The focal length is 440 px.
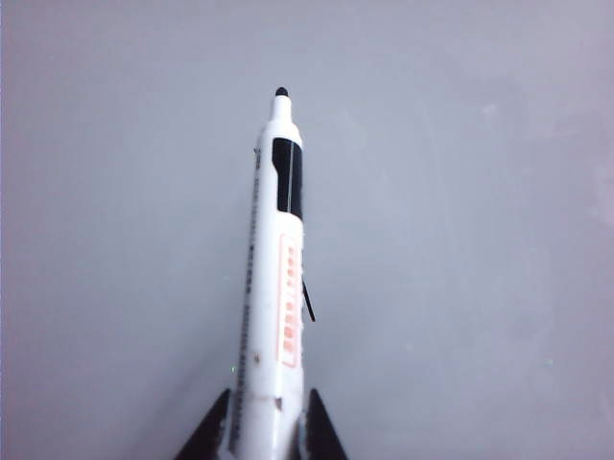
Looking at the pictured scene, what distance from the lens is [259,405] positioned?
86 millimetres

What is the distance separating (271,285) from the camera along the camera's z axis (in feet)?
0.33

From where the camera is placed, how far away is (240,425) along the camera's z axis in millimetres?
86

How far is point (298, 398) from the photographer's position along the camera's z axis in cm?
9.2

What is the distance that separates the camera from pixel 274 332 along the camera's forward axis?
3.78 inches

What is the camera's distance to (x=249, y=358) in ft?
0.30

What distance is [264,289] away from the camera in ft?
0.33
